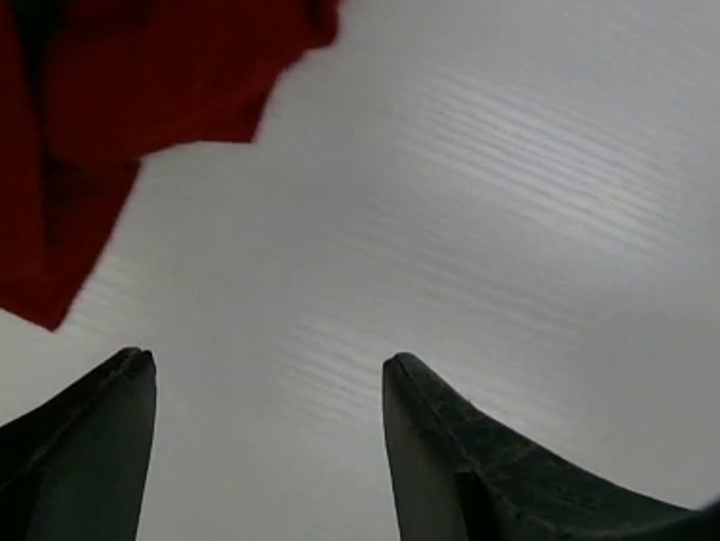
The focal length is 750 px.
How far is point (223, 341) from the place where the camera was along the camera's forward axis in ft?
0.865

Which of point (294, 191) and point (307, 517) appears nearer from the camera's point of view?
point (294, 191)

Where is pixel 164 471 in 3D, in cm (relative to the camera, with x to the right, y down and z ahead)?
(-7.4, 7.6, 27.6)

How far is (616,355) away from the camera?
29.1 centimetres

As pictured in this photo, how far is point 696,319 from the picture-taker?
0.958 feet

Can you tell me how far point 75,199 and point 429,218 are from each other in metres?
0.119

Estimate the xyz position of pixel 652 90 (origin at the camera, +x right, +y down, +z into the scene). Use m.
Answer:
(0.098, -0.061, 0.261)

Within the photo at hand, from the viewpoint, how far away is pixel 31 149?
19.1 centimetres

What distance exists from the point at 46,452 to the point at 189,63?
138mm

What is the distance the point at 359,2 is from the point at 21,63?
106mm

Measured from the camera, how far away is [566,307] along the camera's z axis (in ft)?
0.924

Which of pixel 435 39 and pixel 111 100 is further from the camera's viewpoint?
pixel 435 39

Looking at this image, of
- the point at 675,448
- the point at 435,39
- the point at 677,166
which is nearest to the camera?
the point at 435,39

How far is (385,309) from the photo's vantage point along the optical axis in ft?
0.886

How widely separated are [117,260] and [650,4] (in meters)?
0.196

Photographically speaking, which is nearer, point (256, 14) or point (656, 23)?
point (256, 14)

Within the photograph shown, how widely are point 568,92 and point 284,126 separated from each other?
96mm

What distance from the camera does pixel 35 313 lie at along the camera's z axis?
24.5cm

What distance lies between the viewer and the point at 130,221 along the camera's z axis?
24.5 centimetres

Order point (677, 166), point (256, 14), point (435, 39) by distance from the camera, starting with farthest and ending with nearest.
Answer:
point (677, 166) → point (435, 39) → point (256, 14)

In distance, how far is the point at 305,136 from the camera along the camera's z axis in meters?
0.246

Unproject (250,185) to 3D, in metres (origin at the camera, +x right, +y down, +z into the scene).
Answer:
(-0.037, -0.028, 0.248)

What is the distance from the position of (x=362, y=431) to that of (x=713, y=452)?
0.481 ft
